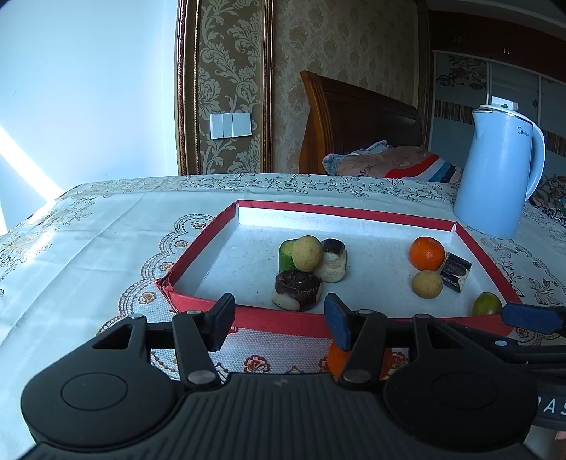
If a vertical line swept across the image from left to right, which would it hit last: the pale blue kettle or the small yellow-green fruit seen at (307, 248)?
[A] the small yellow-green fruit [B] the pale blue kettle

[B]

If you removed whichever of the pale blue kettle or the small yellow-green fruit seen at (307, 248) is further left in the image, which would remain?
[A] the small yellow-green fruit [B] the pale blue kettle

[B]

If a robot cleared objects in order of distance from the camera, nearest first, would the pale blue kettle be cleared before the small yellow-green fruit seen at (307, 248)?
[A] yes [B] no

[B]

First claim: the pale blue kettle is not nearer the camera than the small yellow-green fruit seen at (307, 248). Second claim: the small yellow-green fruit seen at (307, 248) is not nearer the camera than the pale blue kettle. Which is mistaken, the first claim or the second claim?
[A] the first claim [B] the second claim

[B]

